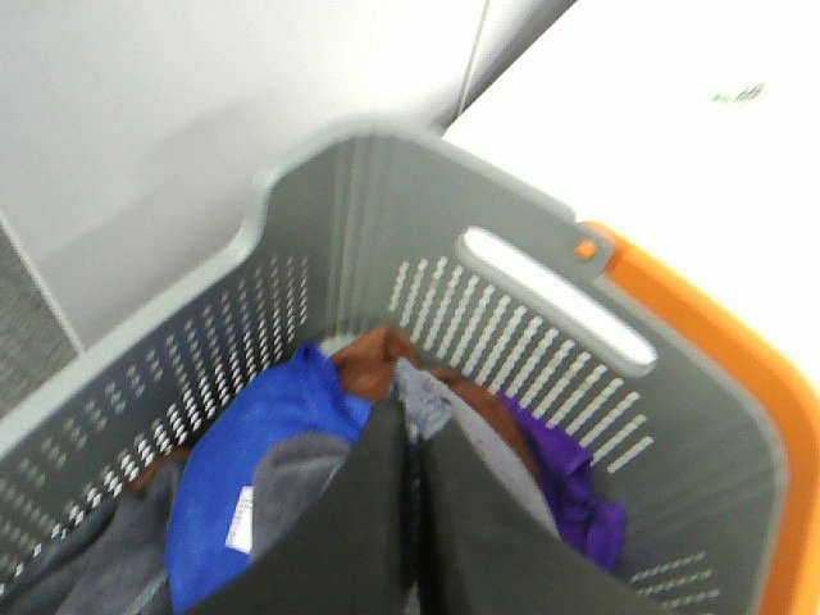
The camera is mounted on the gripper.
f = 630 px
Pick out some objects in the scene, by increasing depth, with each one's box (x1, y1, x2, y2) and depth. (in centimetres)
- gray cloth: [250, 432, 351, 561], 29.0 cm
- gray cloth: [0, 460, 182, 615], 30.2 cm
- blue cloth: [165, 345, 370, 612], 33.7 cm
- gray plastic laundry basket: [0, 124, 787, 615], 35.5 cm
- purple cloth: [501, 396, 627, 571], 37.6 cm
- brown cloth: [332, 325, 539, 480], 37.7 cm

